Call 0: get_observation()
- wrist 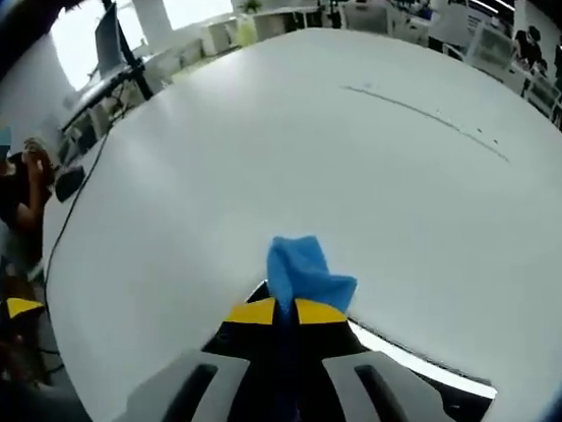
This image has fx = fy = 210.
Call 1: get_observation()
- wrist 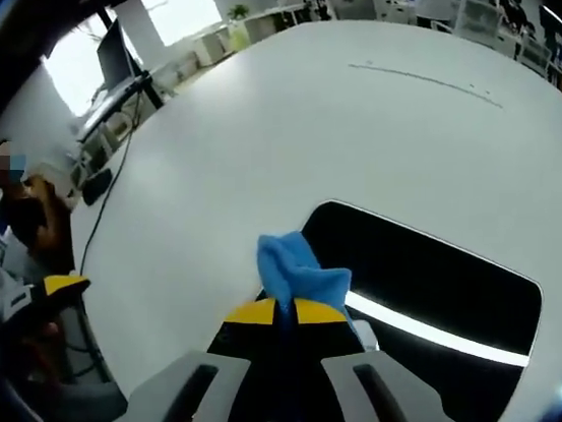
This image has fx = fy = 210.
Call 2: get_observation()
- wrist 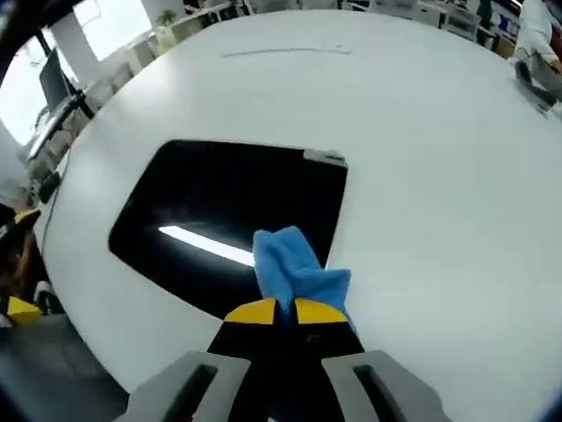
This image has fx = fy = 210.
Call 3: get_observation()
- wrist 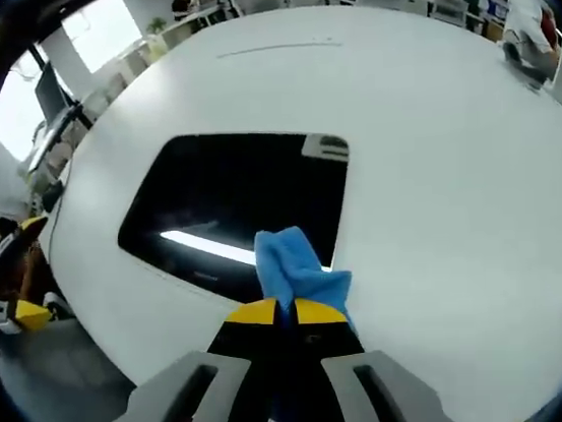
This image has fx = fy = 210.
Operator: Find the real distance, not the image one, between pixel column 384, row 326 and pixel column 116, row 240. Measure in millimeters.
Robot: 284mm
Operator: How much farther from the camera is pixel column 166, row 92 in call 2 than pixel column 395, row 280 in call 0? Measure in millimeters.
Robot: 219mm
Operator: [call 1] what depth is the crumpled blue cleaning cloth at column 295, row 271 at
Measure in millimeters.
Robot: 116mm
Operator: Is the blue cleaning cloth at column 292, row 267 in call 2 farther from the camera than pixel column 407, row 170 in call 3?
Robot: nope
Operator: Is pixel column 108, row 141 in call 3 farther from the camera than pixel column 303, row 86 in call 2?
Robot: yep
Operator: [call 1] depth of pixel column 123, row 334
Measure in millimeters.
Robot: 154mm
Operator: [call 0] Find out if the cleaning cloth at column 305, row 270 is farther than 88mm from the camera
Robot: yep
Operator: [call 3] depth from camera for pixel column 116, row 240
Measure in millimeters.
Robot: 201mm
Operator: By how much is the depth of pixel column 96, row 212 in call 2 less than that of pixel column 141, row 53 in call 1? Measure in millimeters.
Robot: 2601mm
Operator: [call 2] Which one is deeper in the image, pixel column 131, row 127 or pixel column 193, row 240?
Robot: pixel column 131, row 127
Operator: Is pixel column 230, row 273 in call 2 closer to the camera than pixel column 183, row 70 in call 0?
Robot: yep
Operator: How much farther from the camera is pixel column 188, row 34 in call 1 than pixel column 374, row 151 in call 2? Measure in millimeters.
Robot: 3078mm
